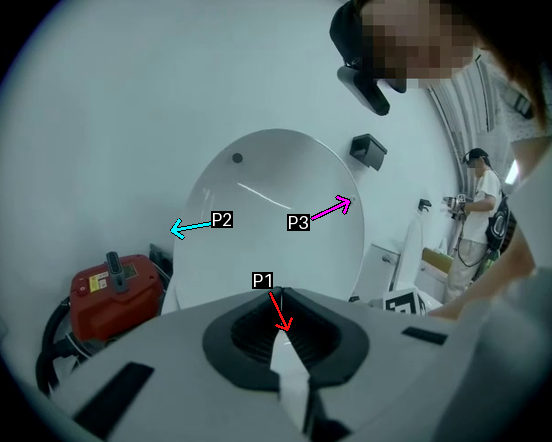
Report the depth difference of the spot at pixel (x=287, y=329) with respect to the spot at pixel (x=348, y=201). -188 mm.
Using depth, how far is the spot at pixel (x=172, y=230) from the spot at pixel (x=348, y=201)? 613 mm.
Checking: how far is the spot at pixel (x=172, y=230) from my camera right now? 472 mm.
